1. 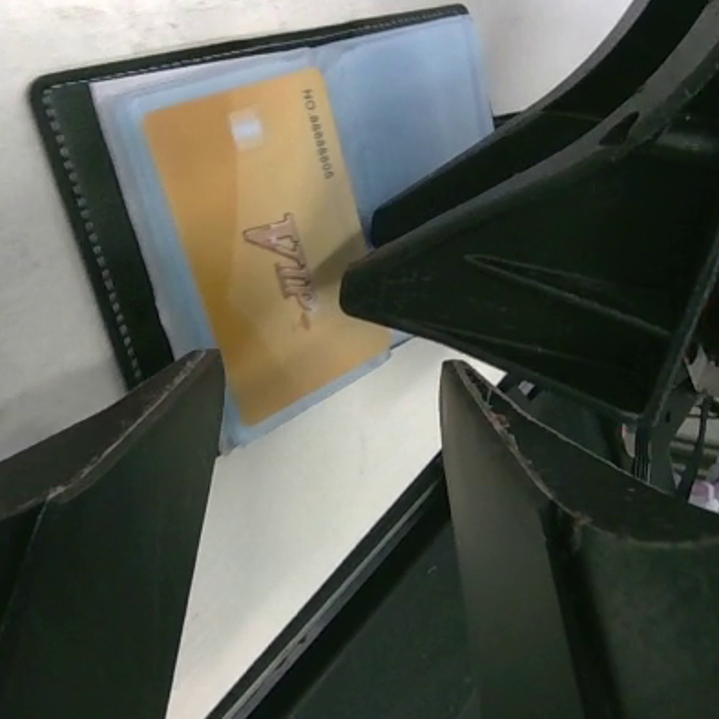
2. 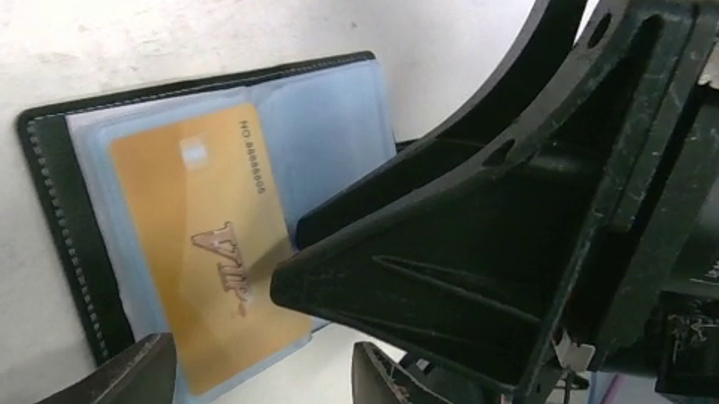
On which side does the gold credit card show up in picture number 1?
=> left
